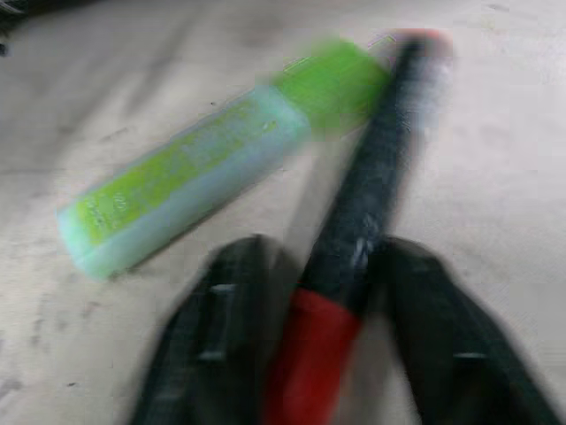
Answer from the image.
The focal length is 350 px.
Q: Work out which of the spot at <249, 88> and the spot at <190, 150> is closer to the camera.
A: The spot at <190, 150>.
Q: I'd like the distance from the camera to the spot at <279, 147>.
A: 11.2 centimeters.
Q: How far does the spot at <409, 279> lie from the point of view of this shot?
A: 7.7 centimeters.
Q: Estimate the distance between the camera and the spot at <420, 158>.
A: 11.3 centimeters.
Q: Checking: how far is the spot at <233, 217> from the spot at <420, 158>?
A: 6.3 centimeters.
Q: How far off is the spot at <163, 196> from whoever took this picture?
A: 10.0 centimeters.
